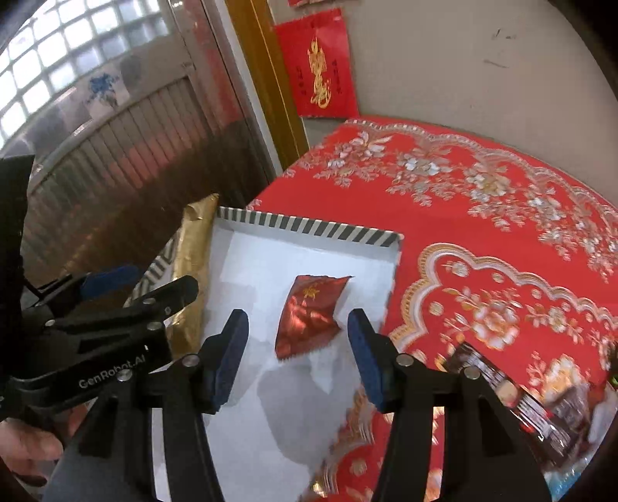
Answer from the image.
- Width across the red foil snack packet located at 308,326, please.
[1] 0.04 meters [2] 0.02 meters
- [1] 0.04 meters
